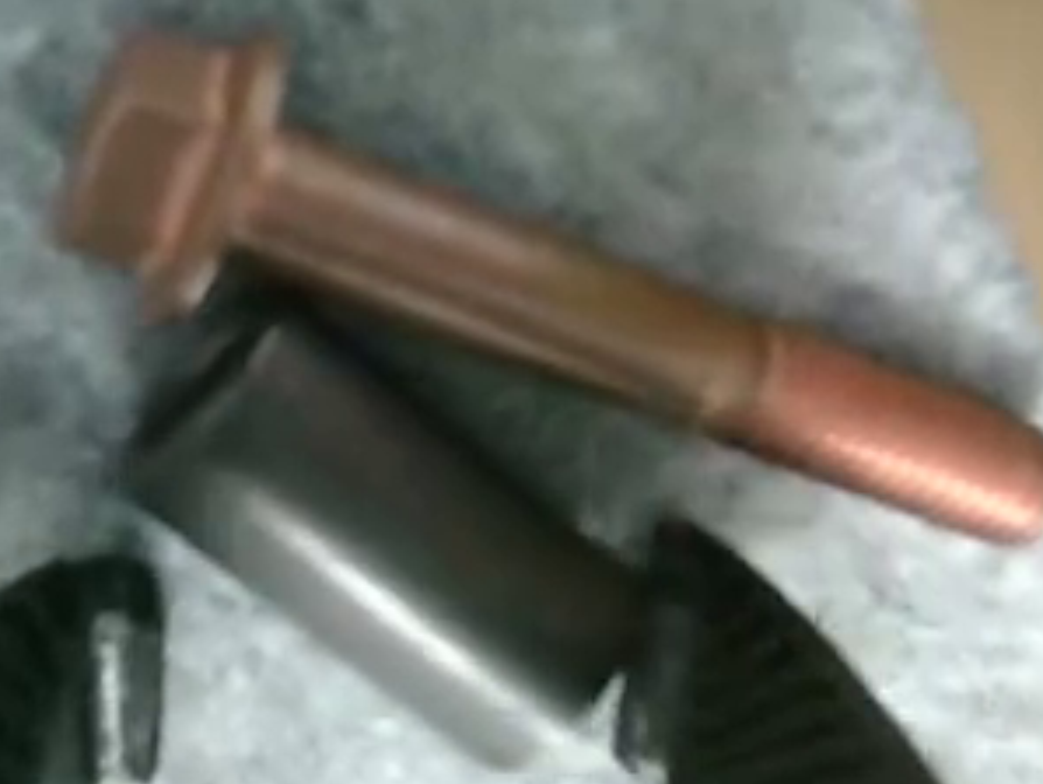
Sanity check: how long is the dark sleeve near (379,544) really? No need to be exact.
3 cm.
How far does the camera sit from the copper bolt near (537,299)? No need to be exact.
9 cm.
